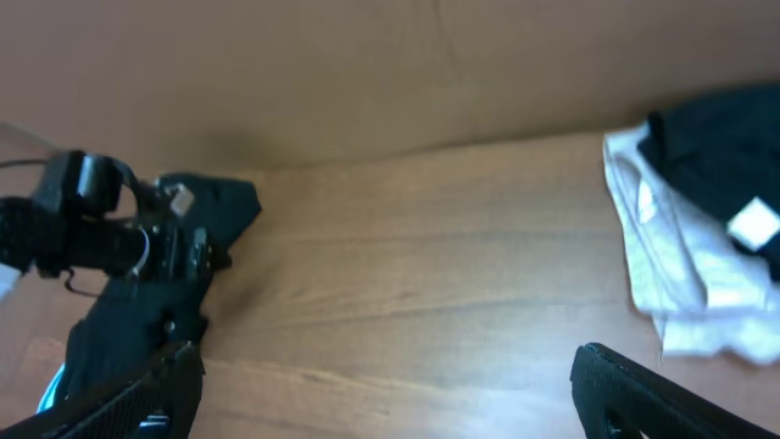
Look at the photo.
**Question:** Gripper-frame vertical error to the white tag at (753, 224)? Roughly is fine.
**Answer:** down by 3 in

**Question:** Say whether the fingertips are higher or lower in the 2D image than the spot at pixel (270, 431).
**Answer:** higher

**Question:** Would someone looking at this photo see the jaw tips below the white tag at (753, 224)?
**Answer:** yes

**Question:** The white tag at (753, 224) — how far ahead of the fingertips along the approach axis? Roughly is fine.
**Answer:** 9 in

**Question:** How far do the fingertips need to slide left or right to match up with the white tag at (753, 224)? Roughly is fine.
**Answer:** right by 13 in

